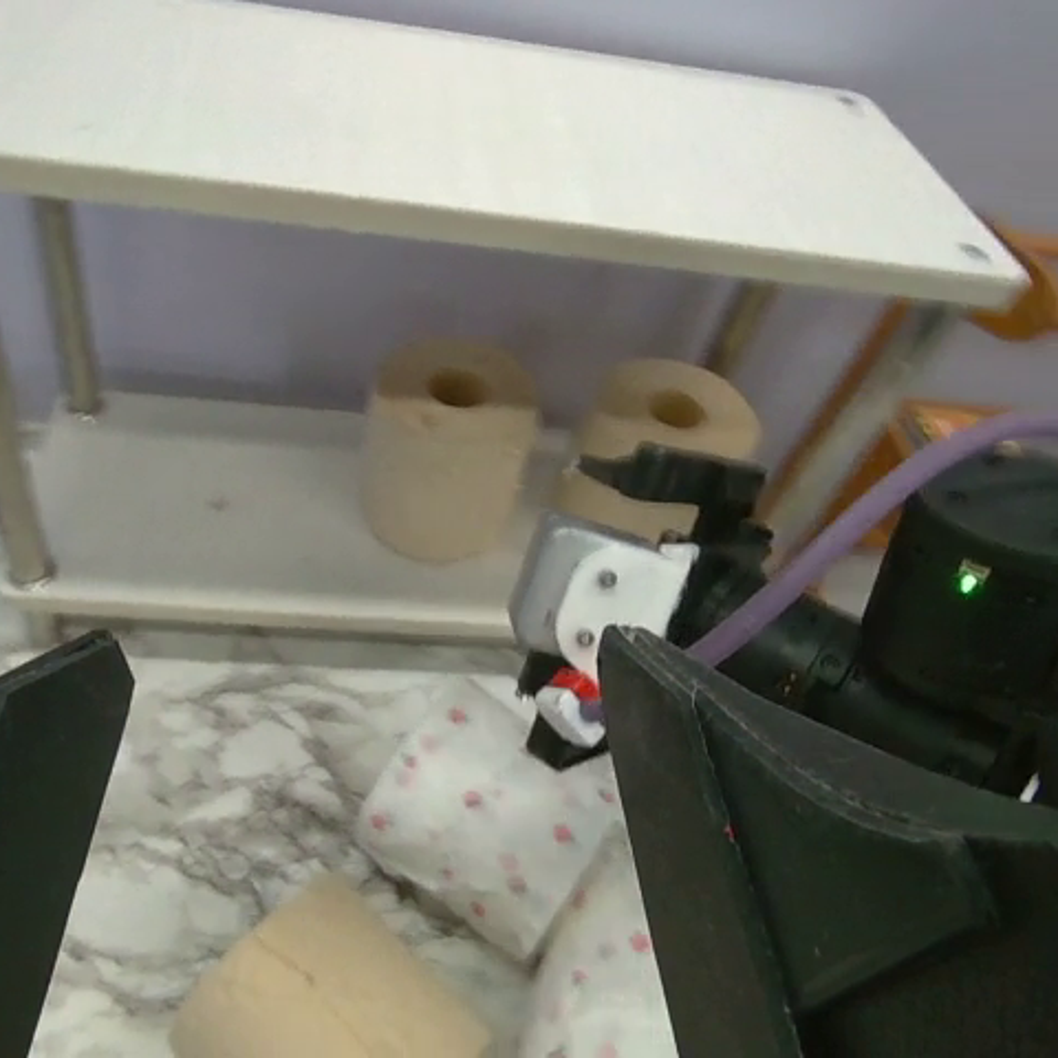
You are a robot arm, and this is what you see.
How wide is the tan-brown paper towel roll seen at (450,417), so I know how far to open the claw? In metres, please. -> The width of the tan-brown paper towel roll seen at (450,417) is 0.106m.
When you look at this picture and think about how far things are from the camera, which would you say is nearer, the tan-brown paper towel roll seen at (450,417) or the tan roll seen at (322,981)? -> The tan-brown paper towel roll seen at (450,417) and the tan roll seen at (322,981) differ in depth, and the closer of them is the tan roll.
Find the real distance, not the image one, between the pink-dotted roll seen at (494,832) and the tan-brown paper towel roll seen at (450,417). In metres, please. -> The tan-brown paper towel roll seen at (450,417) lies at a distance from the pink-dotted roll seen at (494,832) of about 0.244m.
